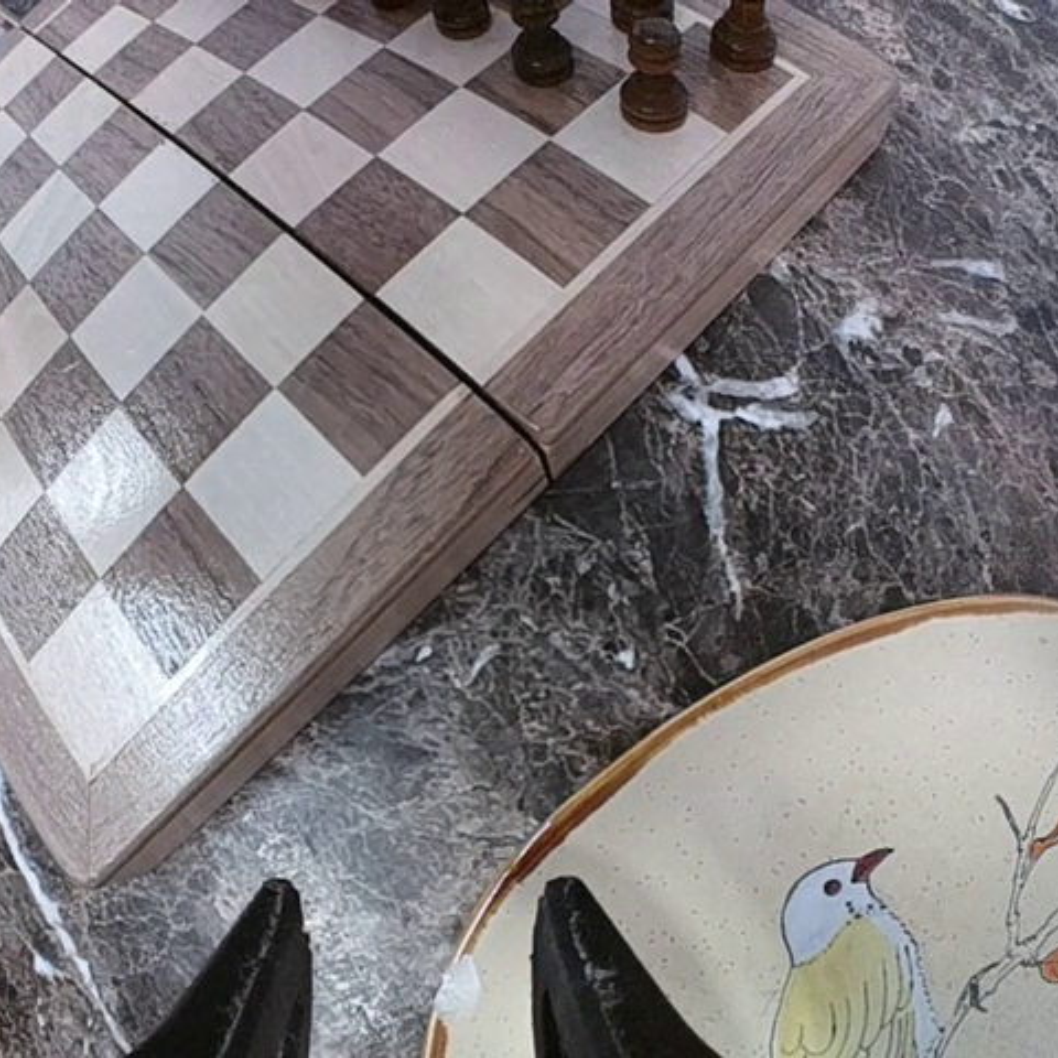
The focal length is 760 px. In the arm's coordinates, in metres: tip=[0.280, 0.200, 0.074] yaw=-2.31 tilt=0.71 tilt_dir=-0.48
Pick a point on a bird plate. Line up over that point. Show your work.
Bird plate: pixel (876, 849)
Where the gripper would land: (487, 835)
Gap right in the image ≈ 0.083 m
Gap up in the image ≈ -0.005 m
Image right, in the arm's axes = (cos(yaw), sin(yaw)) = (cos(-2.31), sin(-2.31)) = (-0.674, -0.739)
Image up, in the arm's axes = (-sin(yaw), cos(yaw)) = (0.739, -0.674)
Move = gap right × image right + gap up × image up = 0.083 × (-0.674, -0.739) + (-0.005) × (0.739, -0.674) = (-0.060, -0.058) m
Target = tip + move = (0.280, 0.200) + (-0.060, -0.058) = (0.220, 0.142) m
Length of the move = √((-0.060)² + (-0.058)²) = 0.083 m
Lined up already (within 0.02 m)? 0.083 ≥ 0.02, so no
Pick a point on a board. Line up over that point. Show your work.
Board: pixel (234, 270)
Where the gripper would land: (487, 835)
Gap right in the image ≈ -0.055 m
Gap up in the image ≈ 0.130 m
Image right, in the arm's axes = (cos(yaw), sin(yaw)) = (cos(-2.31), sin(-2.31)) = (-0.674, -0.739)
Image up, in the arm's axes = (-sin(yaw), cos(yaw)) = (0.739, -0.674)
Move = gap right × image right + gap up × image up = -0.055 × (-0.674, -0.739) + 0.130 × (0.739, -0.674) = (0.133, -0.047) m
Target = tip + move = (0.280, 0.200) + (0.133, -0.047) = (0.413, 0.153) m
Length of the move = √(0.133² + (-0.047)²) = 0.141 m
Lined up already (within 0.02 m)? 0.141 ≥ 0.02, so no
